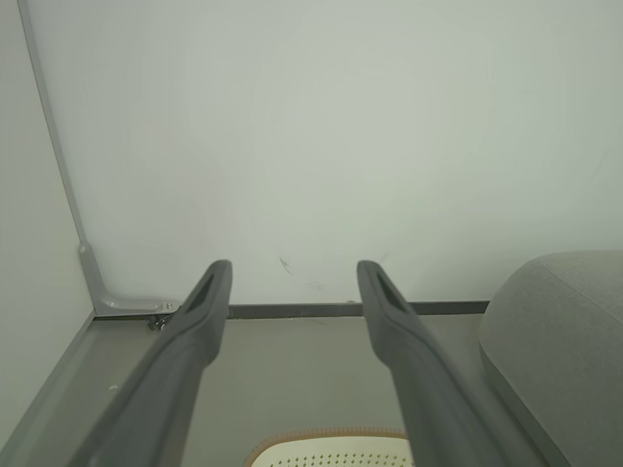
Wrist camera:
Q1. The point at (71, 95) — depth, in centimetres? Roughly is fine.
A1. I'd estimate 66 cm.

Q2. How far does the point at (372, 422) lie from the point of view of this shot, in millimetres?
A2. 665 mm from the camera.

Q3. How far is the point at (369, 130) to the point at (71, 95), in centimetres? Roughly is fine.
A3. I get 67 cm.

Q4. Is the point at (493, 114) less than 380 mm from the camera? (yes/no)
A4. no

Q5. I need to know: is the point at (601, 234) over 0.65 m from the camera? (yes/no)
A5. yes

